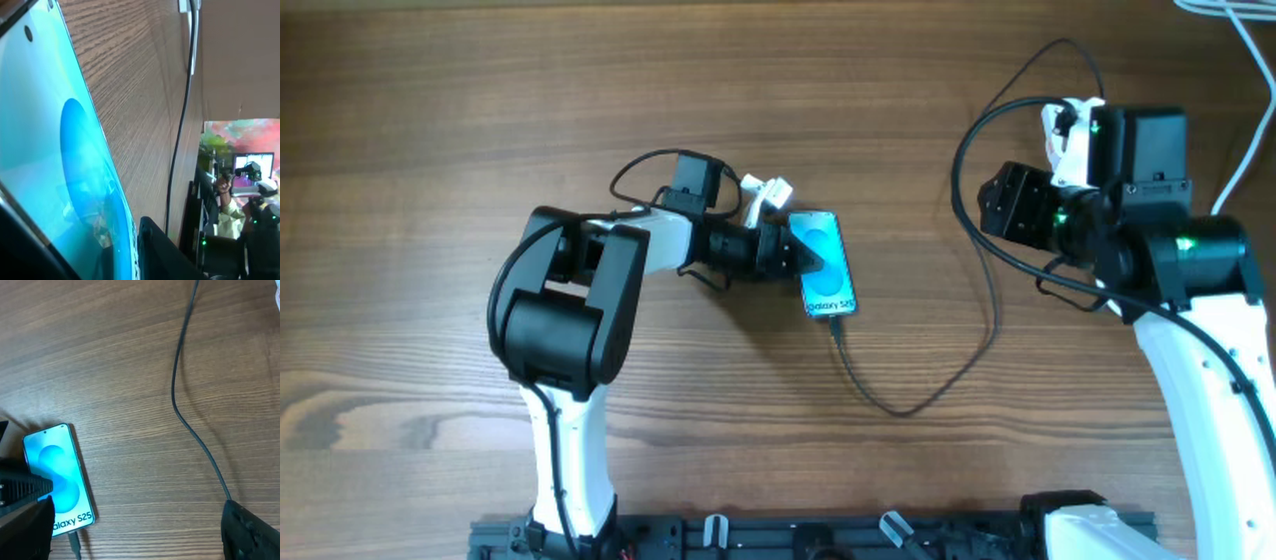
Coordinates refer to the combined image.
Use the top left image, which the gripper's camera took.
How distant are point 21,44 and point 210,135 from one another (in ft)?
8.281

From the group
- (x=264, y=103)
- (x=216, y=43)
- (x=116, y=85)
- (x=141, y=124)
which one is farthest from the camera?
(x=264, y=103)

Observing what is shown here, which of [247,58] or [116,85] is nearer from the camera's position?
[116,85]

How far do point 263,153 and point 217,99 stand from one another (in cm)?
183.1

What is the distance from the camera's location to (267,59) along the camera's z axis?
2.409ft

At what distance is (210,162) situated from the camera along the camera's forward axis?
2330 mm

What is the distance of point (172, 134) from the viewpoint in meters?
0.330

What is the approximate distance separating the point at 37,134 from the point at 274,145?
2.627 meters

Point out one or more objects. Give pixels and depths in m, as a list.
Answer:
- screen [50,140]: 0.067 m

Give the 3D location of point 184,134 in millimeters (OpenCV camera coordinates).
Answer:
(73, -8, 437)

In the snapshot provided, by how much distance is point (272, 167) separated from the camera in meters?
2.455

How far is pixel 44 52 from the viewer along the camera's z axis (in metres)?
0.069

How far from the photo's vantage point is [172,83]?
32.8cm

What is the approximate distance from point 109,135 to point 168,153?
18.2 cm

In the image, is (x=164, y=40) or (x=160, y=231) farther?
(x=164, y=40)

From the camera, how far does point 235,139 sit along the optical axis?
2.452 metres

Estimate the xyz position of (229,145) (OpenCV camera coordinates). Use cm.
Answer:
(82.4, 4.8, 248.4)

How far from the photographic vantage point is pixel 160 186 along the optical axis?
0.882 ft
